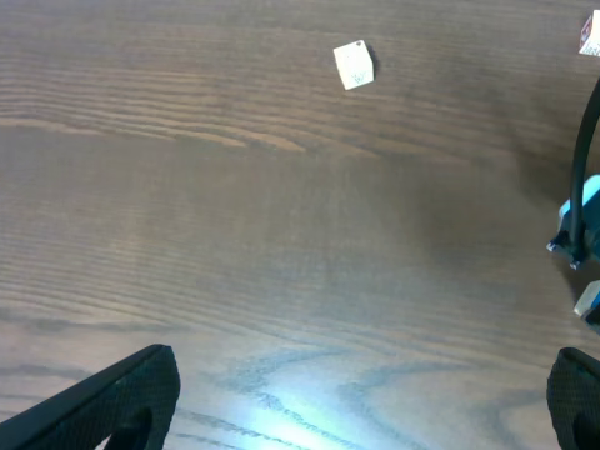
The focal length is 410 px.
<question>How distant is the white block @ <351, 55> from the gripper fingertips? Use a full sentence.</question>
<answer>The white block @ <351, 55> is located 14.0 inches from the end effector's fingertips.</answer>
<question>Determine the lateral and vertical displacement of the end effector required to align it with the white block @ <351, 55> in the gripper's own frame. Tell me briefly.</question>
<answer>Shift 0.3 inches to the left and 1.8 inches up.</answer>
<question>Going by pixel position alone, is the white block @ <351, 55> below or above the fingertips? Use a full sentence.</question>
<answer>In the image, the white block @ <351, 55> is above the fingertips.</answer>
